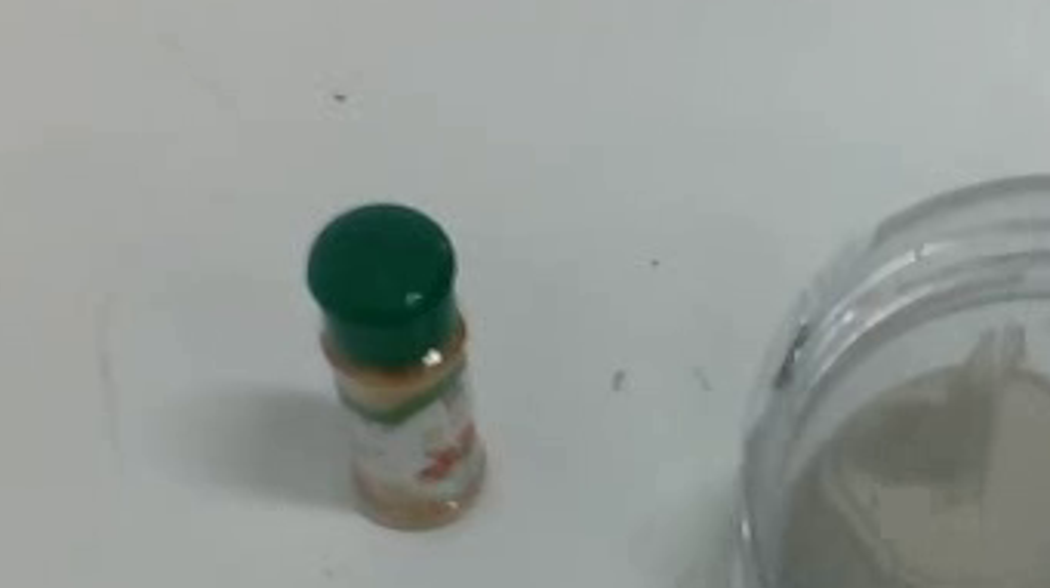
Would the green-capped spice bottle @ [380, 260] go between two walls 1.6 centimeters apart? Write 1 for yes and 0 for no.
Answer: 0
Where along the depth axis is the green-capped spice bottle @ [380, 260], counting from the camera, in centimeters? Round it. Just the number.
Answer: 45
